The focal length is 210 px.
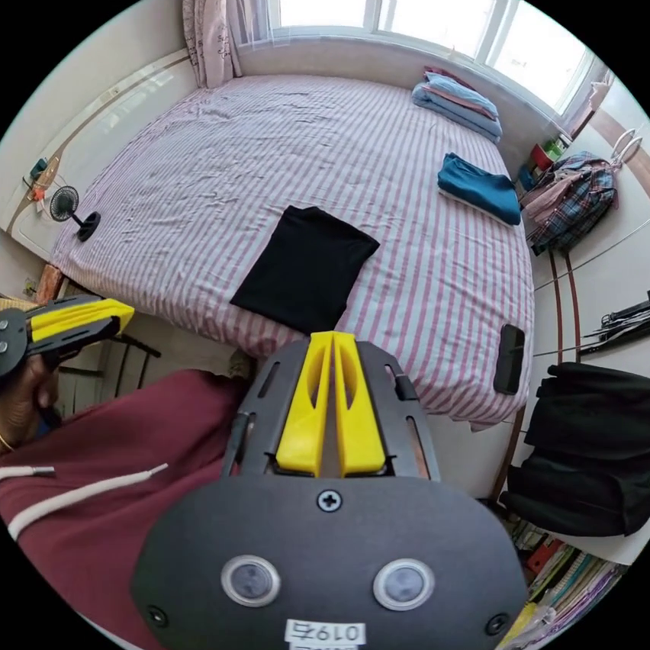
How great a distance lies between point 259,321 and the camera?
0.678 meters

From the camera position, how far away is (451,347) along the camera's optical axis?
65.4 cm

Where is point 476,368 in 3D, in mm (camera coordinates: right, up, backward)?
(541, -150, -639)

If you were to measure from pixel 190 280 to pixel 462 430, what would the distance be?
2.048m

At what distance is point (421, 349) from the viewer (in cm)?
65.3

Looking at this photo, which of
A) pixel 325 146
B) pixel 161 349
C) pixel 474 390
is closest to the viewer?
pixel 474 390

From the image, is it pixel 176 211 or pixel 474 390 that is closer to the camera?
pixel 474 390

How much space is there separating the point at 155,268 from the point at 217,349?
0.814 m

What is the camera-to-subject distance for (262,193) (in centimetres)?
83.3

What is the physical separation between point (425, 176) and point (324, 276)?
811 mm

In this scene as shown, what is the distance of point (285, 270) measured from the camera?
712 mm

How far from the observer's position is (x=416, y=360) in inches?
25.47

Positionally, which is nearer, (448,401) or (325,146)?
(448,401)

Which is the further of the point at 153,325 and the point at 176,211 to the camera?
the point at 153,325

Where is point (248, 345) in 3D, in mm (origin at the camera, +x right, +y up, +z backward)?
(-265, -70, -710)

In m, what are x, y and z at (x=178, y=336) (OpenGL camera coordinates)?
(-1.181, -0.075, -1.494)

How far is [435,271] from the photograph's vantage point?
0.722 metres

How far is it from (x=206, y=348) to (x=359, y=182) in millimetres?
1468

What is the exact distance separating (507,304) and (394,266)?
51.2 cm

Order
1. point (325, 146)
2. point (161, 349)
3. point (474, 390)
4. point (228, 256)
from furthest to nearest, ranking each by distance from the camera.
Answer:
point (161, 349) → point (325, 146) → point (228, 256) → point (474, 390)

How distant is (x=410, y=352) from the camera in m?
0.651

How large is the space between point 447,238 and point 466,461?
1738 millimetres

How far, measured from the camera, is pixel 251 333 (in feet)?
2.250
